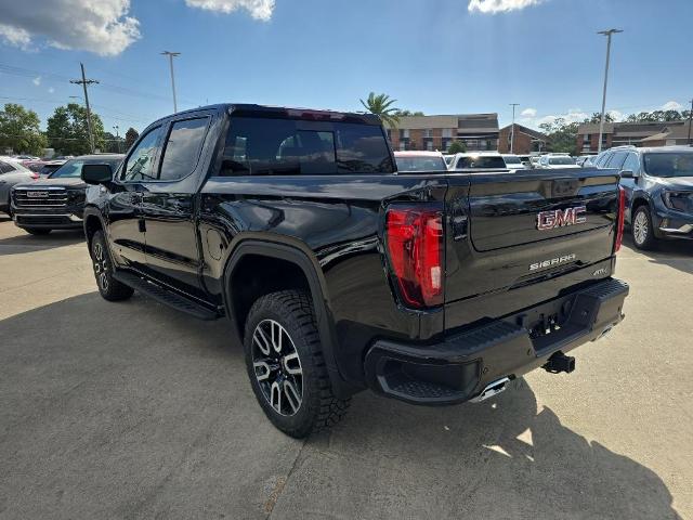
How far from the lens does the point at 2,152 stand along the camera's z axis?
76.6 metres

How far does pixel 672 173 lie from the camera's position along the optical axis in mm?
8289

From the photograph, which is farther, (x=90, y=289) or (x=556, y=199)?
(x=90, y=289)

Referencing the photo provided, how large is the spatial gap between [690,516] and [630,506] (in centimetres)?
23

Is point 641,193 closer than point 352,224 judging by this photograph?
No

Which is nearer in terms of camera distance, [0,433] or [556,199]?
[556,199]

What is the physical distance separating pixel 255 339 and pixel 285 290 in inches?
14.8

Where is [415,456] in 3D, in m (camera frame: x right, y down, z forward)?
(0.36, 1.04, 2.60)

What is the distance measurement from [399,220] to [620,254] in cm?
715

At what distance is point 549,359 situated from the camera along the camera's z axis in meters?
2.47

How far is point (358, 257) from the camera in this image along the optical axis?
83.9 inches

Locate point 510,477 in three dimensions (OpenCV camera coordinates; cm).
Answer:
(80, 106, 242)

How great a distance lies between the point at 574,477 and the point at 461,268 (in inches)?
49.6

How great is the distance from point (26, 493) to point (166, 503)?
2.28 ft

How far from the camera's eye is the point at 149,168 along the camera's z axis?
163 inches

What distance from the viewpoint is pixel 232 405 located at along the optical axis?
3.17 meters

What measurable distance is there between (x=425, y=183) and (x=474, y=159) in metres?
11.9

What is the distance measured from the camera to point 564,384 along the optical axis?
3.40 meters

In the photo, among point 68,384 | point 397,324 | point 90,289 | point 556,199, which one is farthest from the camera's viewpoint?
point 90,289

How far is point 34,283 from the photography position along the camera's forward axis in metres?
6.40

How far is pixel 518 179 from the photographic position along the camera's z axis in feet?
7.10

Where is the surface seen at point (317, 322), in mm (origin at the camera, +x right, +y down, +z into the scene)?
(-141, 305, 2418)

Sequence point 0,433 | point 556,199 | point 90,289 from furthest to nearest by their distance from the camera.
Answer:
1. point 90,289
2. point 0,433
3. point 556,199
